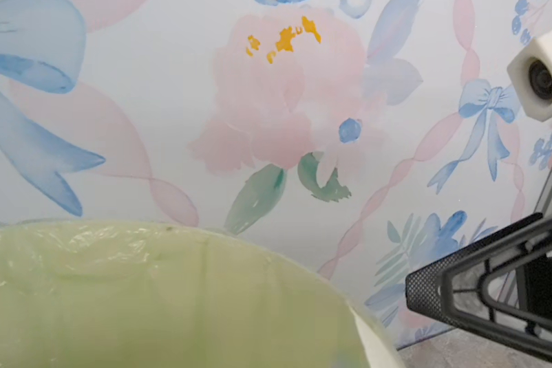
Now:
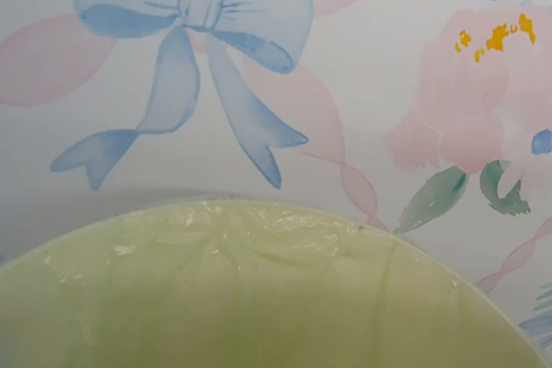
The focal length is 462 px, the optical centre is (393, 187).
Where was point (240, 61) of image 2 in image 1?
[5, 85]
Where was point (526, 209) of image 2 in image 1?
[347, 193]
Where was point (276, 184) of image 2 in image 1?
[76, 212]
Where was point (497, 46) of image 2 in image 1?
[286, 47]
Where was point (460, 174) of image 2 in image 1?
[277, 170]
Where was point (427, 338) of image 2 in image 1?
[253, 317]
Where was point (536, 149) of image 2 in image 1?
[344, 137]
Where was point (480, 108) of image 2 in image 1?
[283, 106]
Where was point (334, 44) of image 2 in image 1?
[116, 58]
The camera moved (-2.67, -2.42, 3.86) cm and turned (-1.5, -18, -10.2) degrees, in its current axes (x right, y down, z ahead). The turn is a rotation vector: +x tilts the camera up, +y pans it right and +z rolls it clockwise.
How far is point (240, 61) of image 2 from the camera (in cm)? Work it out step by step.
Match in image 1: (5, 85)
Lens distortion: small, but non-square pixels can throw off triangulation
Depth by eye ≈ 33.0 cm
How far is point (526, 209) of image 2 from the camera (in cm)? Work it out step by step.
Match in image 1: (347, 193)
Lens distortion: small
Without the rotation = (347, 193) rotated by (1.5, 18, 10.2) degrees = (494, 186)
Shift in x = 494 - 526 = -32 px
Pixels from centre = 494 - 393 = 101 px
Depth = (focal length · move right - pixels from centre · move ahead) / shift = (462 · (-2.67) - 101 · 3.86) / (-32) = (-1233.54 - 389.86) / (-32) = -1623.4 / (-32) = 50.7 cm
